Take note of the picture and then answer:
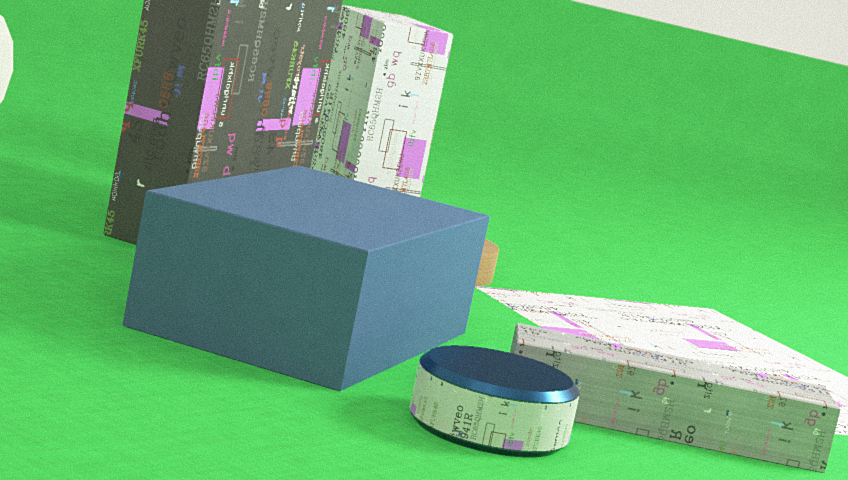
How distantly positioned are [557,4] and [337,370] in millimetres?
5036

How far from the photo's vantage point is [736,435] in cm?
102.7

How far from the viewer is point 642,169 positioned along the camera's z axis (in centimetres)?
220.2

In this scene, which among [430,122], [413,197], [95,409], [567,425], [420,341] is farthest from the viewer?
[430,122]

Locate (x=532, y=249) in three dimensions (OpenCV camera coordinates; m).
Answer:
(0.089, 0.008, 1.531)

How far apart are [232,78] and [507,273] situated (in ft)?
0.945

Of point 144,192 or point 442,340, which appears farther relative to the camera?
point 144,192

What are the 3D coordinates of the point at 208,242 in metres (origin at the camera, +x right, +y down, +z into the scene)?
(-0.117, 0.001, 1.011)

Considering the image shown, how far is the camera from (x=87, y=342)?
38.95 inches

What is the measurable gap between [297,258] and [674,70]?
3095 mm

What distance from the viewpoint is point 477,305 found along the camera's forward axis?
50.24 inches

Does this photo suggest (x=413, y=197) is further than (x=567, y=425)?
Yes

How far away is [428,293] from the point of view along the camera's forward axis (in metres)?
1.093

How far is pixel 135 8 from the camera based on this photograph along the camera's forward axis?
290.4 centimetres

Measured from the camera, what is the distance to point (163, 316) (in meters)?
1.025

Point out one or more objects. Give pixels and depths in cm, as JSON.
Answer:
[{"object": "can", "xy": [494, 401], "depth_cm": 93.0}]

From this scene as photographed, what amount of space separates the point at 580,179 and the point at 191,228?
1.037m

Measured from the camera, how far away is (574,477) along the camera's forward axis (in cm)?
92.7
